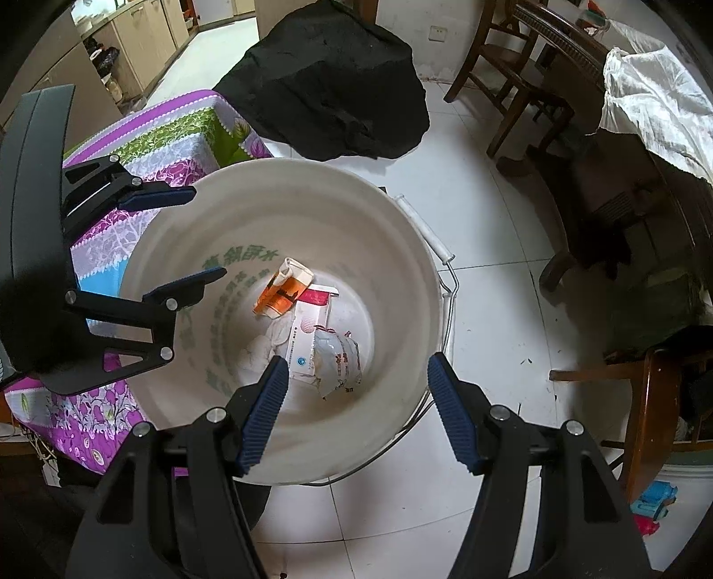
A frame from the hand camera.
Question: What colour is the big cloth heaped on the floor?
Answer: The cloth on the floor is black.

Question: How far is point <291, 280> from me, looking through this camera, in meters? Just the number.
Answer: 0.361

Question: Is it more than 0.12 m from the camera to the spot at pixel <147, 142>?
Answer: Yes

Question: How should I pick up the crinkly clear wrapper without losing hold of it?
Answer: Pinch a raised fold gently.

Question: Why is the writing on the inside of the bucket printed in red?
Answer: It's green, not red.

